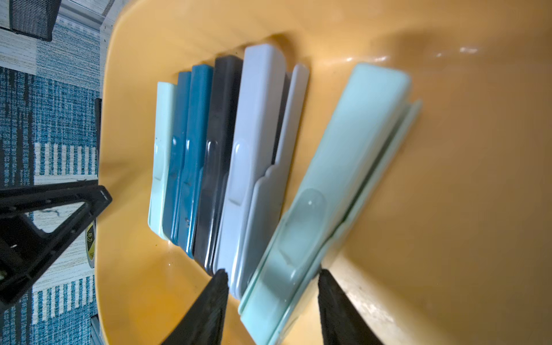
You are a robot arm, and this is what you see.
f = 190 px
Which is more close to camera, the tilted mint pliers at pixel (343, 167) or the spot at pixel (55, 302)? The tilted mint pliers at pixel (343, 167).
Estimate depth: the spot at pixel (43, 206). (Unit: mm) 141 mm.
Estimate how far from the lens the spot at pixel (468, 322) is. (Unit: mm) 82 mm.
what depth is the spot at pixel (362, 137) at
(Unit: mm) 74 mm.
